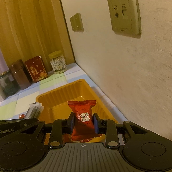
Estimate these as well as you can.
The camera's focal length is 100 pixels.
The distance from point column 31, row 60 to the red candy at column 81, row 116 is 0.559 meters.
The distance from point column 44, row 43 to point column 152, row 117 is 0.705 meters.
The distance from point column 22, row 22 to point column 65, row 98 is 0.586 meters.
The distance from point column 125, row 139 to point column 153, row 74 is 0.134 meters.
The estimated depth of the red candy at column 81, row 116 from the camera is 0.128 meters.
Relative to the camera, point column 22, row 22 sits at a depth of 0.459 meters.
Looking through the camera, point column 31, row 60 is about 0.531 meters away.
